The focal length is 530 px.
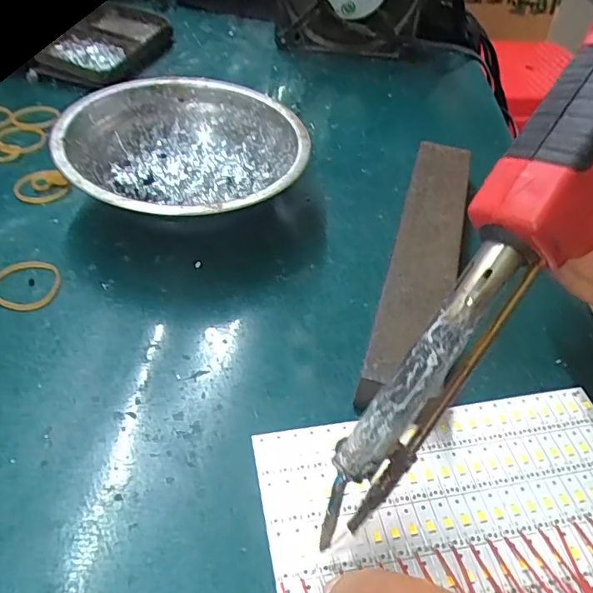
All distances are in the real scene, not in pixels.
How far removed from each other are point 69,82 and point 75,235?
0.169 m

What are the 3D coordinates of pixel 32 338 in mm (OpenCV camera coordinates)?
(-112, 18, 225)

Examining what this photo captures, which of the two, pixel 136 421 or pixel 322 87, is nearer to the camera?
pixel 136 421

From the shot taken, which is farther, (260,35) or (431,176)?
(260,35)

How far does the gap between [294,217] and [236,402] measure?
0.413 feet

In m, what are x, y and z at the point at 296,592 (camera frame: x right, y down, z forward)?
(0.000, 0.092, 0.164)

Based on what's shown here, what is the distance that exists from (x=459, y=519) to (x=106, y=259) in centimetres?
19.6

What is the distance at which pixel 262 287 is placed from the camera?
0.836ft

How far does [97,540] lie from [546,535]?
5.97 inches

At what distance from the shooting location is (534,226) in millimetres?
150

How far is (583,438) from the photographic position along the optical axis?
0.688 ft

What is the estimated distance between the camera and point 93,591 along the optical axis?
0.527ft

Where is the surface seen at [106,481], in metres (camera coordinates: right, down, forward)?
(-0.066, 0.065, 0.184)

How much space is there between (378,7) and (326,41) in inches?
1.94

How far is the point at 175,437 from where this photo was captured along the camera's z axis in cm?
19.8

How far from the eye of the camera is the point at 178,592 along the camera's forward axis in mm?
163

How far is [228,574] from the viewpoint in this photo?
6.59 inches

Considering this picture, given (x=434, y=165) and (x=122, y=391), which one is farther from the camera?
(x=434, y=165)

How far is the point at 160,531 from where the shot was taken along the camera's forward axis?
6.86 inches

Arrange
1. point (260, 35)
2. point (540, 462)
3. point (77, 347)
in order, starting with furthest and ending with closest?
point (260, 35) → point (77, 347) → point (540, 462)

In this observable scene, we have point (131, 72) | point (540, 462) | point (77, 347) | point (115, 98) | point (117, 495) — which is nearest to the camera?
point (117, 495)

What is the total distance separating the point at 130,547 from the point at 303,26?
41.4cm

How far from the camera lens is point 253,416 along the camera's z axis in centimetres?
20.7
